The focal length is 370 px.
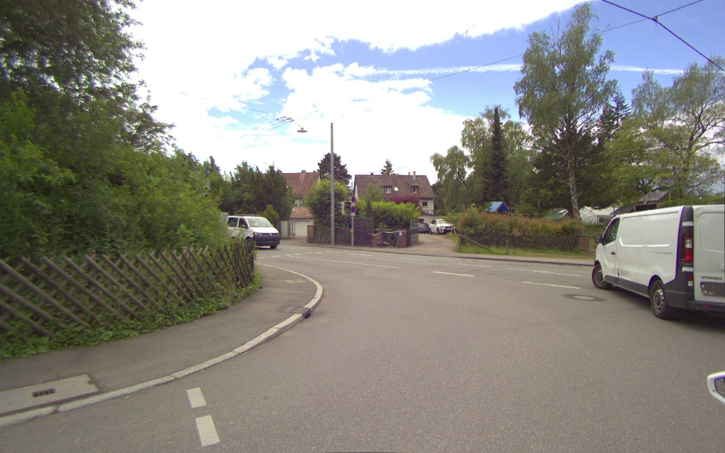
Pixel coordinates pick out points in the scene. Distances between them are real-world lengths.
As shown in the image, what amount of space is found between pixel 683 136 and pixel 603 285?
1336 inches

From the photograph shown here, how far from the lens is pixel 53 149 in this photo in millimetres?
5947

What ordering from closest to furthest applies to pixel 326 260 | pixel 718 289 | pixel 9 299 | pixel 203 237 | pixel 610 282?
pixel 9 299
pixel 718 289
pixel 203 237
pixel 610 282
pixel 326 260

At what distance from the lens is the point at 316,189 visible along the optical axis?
1095 inches

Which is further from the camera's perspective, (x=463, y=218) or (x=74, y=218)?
(x=463, y=218)

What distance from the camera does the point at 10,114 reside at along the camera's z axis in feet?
14.8

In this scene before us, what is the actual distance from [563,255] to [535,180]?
47.8 ft

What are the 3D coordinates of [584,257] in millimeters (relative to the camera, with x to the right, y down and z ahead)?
(11248, 1375, 19086)

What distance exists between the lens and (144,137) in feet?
49.5

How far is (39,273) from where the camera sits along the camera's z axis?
437 cm

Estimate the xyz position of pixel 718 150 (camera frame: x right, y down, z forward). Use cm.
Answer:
(3691, -789, 3891)

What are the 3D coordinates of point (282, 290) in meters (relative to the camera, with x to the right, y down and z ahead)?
(-1.87, 1.32, 8.37)

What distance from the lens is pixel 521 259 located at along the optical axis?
18.3m

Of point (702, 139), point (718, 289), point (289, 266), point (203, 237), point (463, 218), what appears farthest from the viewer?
point (702, 139)

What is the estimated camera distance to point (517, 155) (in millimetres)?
49273

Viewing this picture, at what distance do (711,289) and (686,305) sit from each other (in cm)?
41

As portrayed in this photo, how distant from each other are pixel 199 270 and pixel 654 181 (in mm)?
39143

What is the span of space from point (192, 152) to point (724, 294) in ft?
205

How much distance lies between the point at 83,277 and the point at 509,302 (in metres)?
7.15

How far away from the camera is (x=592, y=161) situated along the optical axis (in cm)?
3068

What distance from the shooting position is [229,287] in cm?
727
